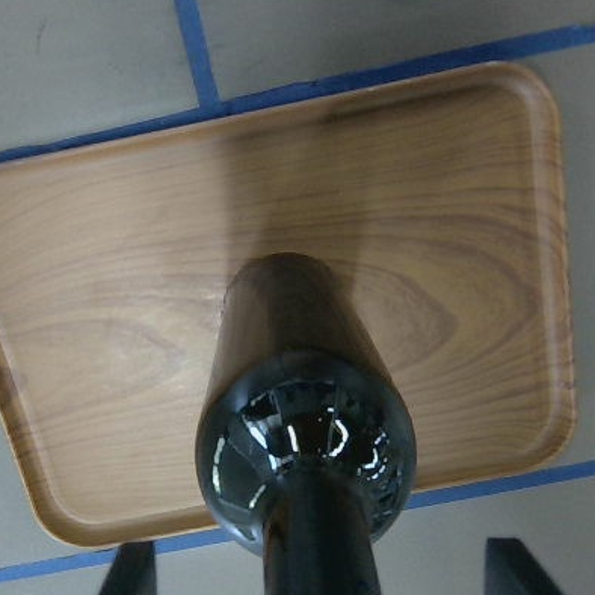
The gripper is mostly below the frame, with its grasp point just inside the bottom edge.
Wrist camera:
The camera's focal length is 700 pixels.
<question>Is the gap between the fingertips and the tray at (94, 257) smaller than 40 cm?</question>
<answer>yes</answer>
